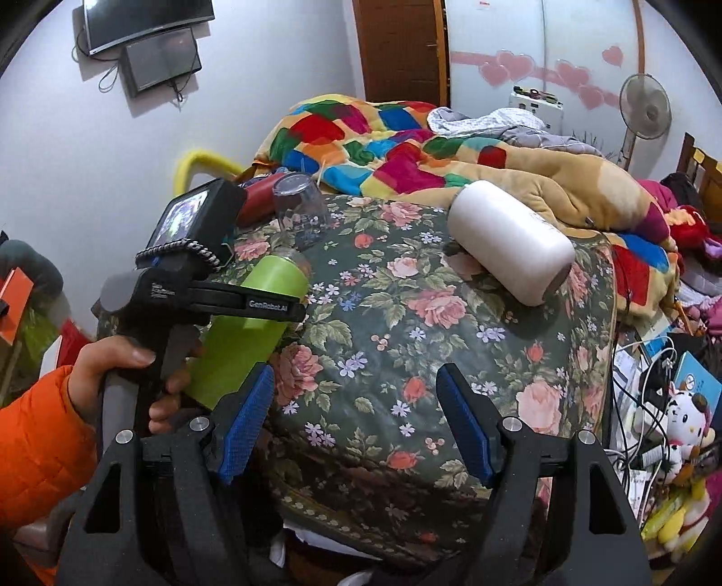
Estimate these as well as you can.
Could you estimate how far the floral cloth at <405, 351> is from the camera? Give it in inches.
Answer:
9.9 inches
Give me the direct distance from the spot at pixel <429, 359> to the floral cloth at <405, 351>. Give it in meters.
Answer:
0.024 meters
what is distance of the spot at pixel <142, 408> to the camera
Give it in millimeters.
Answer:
126 millimeters
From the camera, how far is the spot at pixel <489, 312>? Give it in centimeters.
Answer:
26.1 centimeters
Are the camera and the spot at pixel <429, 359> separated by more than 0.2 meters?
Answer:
yes
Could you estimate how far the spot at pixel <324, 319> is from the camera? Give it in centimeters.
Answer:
29.0 centimeters
